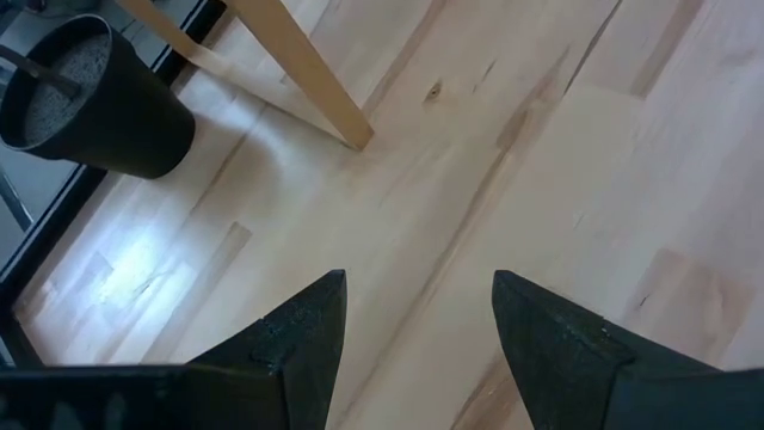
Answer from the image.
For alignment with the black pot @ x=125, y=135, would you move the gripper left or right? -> The black pot? left.
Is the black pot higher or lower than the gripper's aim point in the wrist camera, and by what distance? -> Around 13 mm up, I think.
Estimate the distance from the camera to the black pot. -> Around 307 mm.
